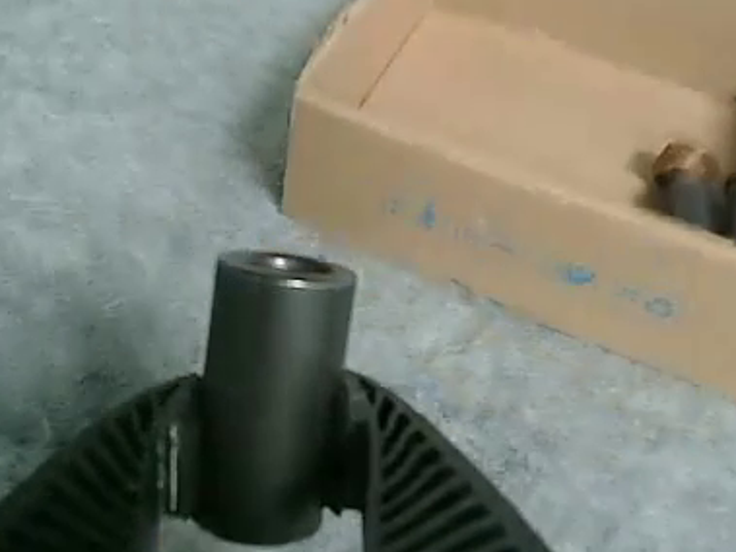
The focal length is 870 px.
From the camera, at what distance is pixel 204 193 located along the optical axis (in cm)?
27.2

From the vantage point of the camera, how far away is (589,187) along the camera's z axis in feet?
0.988

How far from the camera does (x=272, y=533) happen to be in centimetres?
12.0

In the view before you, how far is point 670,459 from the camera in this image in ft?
0.770

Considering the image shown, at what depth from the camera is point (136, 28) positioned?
32.4cm

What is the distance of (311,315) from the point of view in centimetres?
11.4

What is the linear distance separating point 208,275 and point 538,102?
0.149 metres

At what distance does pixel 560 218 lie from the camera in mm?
229

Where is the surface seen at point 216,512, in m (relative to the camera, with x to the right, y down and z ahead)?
(-0.021, 0.032, 0.121)

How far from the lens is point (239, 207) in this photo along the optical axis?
270 millimetres

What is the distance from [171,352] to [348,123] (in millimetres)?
77

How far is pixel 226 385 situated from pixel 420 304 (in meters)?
0.143

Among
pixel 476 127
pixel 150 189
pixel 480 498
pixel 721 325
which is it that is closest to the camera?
pixel 480 498

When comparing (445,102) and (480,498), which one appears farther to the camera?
(445,102)

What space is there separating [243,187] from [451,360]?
87 mm

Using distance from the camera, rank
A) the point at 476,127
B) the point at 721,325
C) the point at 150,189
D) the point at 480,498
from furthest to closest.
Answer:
the point at 476,127 > the point at 150,189 > the point at 721,325 > the point at 480,498

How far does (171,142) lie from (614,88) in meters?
0.172

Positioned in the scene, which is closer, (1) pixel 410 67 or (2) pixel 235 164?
(2) pixel 235 164

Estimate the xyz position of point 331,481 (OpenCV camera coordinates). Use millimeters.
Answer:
(-5, 28, 123)

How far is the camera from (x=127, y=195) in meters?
0.266

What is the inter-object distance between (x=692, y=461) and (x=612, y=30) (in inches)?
7.09

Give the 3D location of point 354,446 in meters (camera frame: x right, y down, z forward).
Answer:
(-0.002, 0.022, 0.117)

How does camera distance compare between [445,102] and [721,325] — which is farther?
[445,102]
